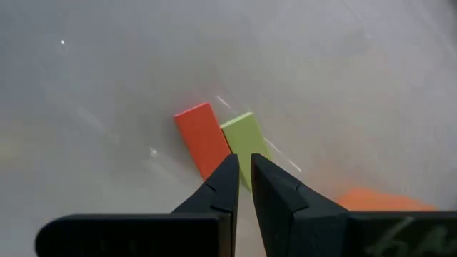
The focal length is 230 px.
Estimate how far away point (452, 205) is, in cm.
25.2
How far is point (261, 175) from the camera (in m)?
0.086
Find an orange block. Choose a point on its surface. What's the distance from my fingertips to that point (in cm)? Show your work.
Where the fingertips would meet: pixel (249, 165), depth ≈ 10.9 cm
Orange block: pixel (196, 121), depth ≈ 18.2 cm
Ahead = object depth - fingertip depth = 18.2 - 10.9 = 7.3 cm
Right of the fingertips ≈ -3.5 cm
Down from the fingertips ≈ -2.3 cm
Distance = sqrt(ahead^2 + right^2 + down^2) = sqrt(7.3^2 + (-3.5)^2 + (-2.3)^2) = 8.4 cm
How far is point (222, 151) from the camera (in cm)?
18.7
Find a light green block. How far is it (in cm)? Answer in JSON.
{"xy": [241, 130], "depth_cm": 18.9}
